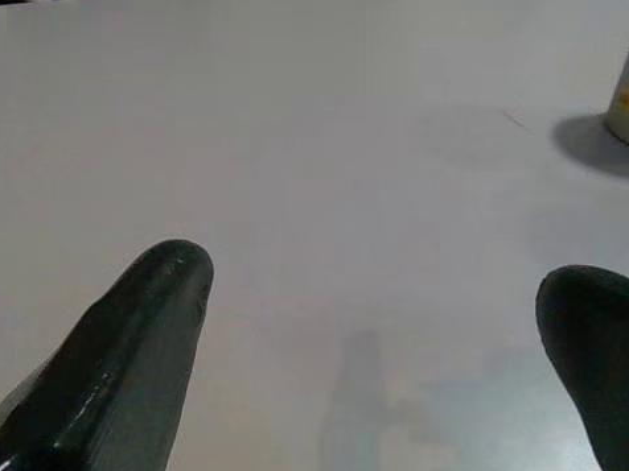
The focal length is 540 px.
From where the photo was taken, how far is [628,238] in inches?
9.56

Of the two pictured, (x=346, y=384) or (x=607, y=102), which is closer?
(x=346, y=384)

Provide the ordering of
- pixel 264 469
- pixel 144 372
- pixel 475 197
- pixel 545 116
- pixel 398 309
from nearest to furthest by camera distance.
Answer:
1. pixel 144 372
2. pixel 264 469
3. pixel 398 309
4. pixel 475 197
5. pixel 545 116

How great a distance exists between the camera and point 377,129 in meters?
0.34

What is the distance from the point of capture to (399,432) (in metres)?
0.17

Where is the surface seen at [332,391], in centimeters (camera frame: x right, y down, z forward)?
(0.6, 5.4, 18.5)

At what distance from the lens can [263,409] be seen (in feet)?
0.59

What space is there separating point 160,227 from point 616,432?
0.22 meters

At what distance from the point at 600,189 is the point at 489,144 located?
0.07 metres

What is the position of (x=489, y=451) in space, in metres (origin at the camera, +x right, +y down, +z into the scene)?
(0.055, 0.067, 0.164)

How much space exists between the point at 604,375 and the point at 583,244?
179 millimetres

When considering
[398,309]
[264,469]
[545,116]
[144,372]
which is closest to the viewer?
[144,372]

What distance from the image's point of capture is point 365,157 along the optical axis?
0.31 m

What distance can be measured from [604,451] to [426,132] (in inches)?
10.46

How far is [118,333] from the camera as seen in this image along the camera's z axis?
0.231 ft

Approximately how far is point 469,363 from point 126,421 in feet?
0.49

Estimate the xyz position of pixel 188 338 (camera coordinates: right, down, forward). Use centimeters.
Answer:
(-2.1, 1.7, 9.2)

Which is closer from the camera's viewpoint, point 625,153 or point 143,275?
point 143,275

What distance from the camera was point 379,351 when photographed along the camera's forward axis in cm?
19.8

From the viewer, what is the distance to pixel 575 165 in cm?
29.3

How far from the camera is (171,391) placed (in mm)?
83

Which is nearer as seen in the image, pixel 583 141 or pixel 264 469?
pixel 264 469
